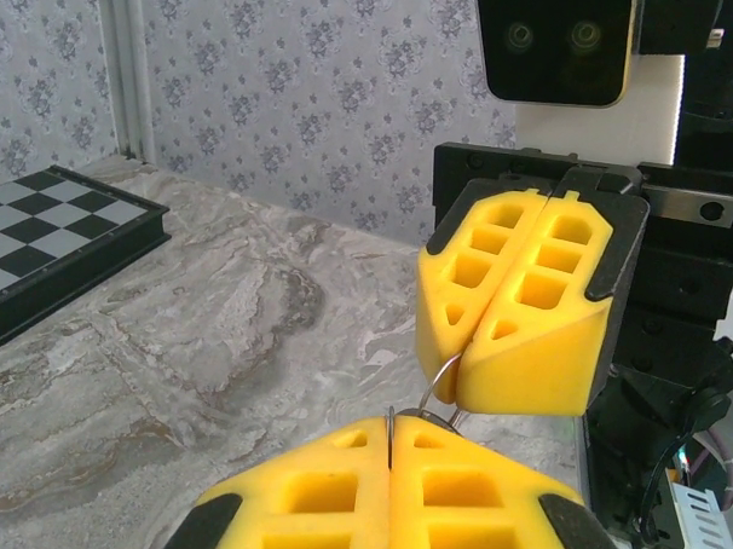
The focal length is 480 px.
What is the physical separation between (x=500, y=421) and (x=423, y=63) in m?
0.46

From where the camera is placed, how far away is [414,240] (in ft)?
2.52

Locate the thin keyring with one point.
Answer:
[444,377]

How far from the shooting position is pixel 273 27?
0.66 meters

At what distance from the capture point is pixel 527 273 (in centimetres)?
11.7

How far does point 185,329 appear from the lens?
48.2cm

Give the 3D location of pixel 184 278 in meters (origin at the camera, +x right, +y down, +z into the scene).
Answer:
(-0.206, 0.005, 0.545)

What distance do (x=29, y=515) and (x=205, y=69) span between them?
622mm

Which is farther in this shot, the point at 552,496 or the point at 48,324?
the point at 48,324

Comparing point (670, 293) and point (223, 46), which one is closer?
point (670, 293)

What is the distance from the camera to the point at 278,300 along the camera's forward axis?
540 mm

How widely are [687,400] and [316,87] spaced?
1.943ft

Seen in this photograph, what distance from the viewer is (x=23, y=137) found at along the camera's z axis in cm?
63.5

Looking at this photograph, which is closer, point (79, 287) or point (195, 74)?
point (79, 287)

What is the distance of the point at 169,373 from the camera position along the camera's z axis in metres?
0.44

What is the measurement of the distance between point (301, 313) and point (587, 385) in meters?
0.43

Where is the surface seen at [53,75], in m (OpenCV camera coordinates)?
(-0.425, -0.270, 0.648)

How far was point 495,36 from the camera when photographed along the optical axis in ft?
0.45
